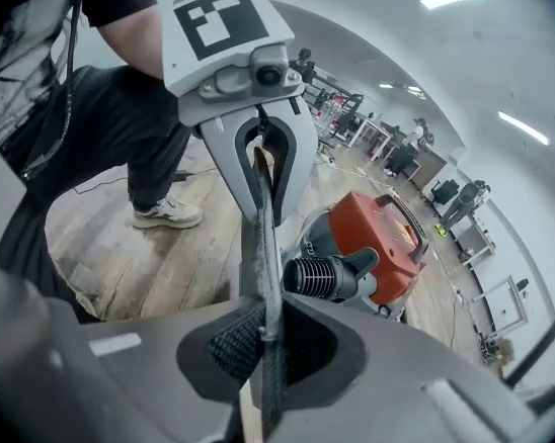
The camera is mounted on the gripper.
(1) For the log: distance between the surface at (378, 291) and the surface at (405, 244)? No need to be exact.
Solution: 113 mm
(2) how much deeper in the frame is the surface at (195, 232) than the surface at (338, 268)
No need to be exact.
Solution: 396 mm
(3) Find which of the surface at (378, 291) and the surface at (297, 150) lies farther from the camera.
Solution: the surface at (378, 291)
(4) Work out which of the surface at (405, 244) and the surface at (349, 175) is closer to the camera.
Solution: the surface at (405, 244)
(5) Is the surface at (263, 238) nearer than 300 mm to the camera or not? (Y/N)
Solution: Y
(6) Please give distance of the surface at (349, 175) from the surface at (263, 238). No need to be exact.
Solution: 2071 mm
